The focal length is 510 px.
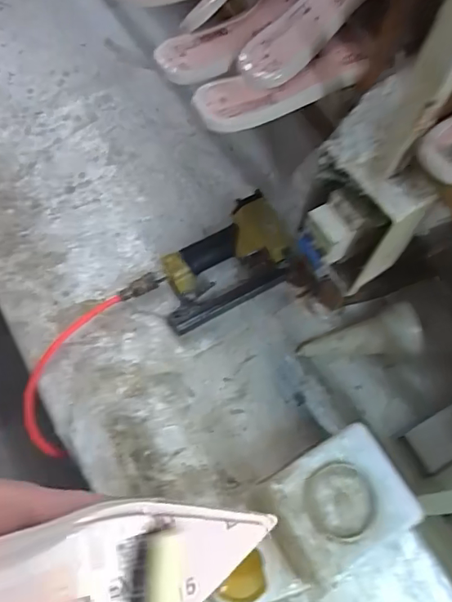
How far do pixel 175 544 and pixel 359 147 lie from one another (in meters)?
0.298

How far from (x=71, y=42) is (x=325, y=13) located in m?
0.564

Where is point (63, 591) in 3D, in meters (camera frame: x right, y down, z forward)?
(-0.080, 0.142, 0.263)

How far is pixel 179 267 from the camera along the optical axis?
2.159 ft

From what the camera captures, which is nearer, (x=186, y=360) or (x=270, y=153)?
(x=186, y=360)

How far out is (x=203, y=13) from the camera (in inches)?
17.00

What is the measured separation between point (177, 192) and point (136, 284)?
0.174m

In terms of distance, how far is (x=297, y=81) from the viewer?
0.417 m

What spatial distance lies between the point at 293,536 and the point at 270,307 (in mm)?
284

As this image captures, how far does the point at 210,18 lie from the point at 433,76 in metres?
0.220

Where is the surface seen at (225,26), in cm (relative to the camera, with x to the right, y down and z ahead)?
(-0.1, -24.6, 44.1)

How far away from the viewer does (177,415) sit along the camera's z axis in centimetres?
60.7

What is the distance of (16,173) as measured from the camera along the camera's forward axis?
74.2 centimetres

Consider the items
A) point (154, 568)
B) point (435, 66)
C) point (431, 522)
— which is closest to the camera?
point (154, 568)

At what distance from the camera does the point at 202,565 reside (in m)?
0.300

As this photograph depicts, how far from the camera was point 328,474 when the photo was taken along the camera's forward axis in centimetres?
48.5

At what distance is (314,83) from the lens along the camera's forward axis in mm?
420

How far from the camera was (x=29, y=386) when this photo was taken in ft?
2.084

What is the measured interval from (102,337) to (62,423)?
0.362 feet

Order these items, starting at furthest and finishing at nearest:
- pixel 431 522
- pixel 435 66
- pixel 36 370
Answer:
1. pixel 36 370
2. pixel 431 522
3. pixel 435 66

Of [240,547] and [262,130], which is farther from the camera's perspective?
[262,130]

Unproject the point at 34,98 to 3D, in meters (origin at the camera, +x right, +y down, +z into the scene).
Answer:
(-0.302, -0.321, 0.792)
